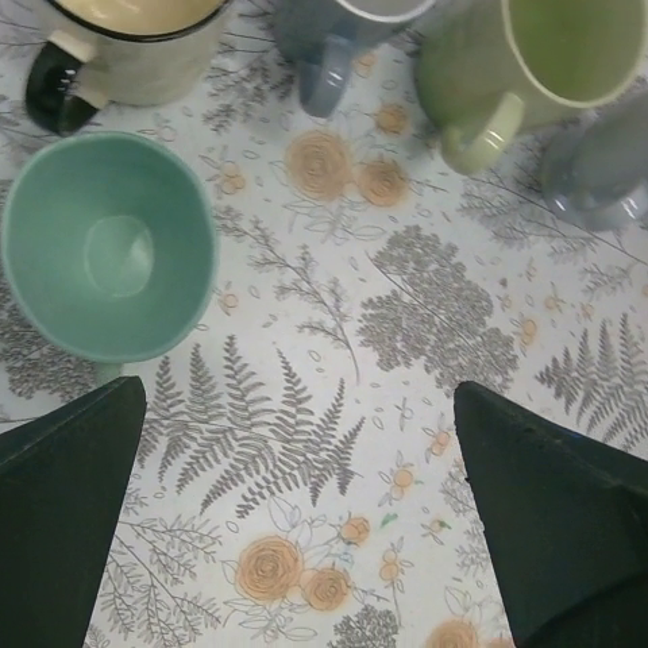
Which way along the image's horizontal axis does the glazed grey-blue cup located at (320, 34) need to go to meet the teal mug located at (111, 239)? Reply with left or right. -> left
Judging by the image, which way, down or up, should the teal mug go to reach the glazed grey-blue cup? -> up
